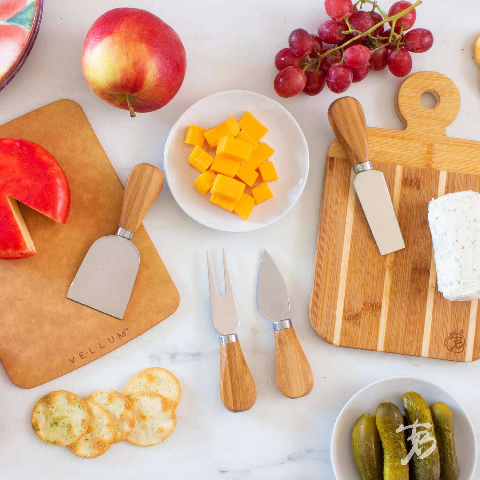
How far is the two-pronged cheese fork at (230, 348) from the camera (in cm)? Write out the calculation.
Edge pixels: (222, 250), (240, 411)
True size ≈ 14.0 cm
Size in the image = √((240 − 222)² + (411 − 250)²) = 162 px
Focal length ≈ 750 px
Depth = focal length × true size / size in the image = 750 × 14.0 / 162 = 64.8 cm
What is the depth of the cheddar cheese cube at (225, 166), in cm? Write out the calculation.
Edge pixels: (212, 162), (237, 170)
True size ≈ 2.2 cm
Size in the image = √((237 − 212)² + (170 − 162)²) = 26 px
Depth = focal length × true size / size in the image = 750 × 2.2 / 26 = 63.5 cm
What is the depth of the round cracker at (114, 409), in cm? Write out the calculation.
Edge pixels: (95, 391), (126, 438)
True size ≈ 4.8 cm
Size in the image = √((126 − 95)² + (438 − 391)²) = 56 px
Depth = focal length × true size / size in the image = 750 × 4.8 / 56 = 64.3 cm
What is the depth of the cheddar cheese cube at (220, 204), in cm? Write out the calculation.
Edge pixels: (209, 198), (233, 207)
True size ≈ 2.2 cm
Size in the image = √((233 − 209)² + (207 − 198)²) = 26 px
Depth = focal length × true size / size in the image = 750 × 2.2 / 26 = 63.5 cm
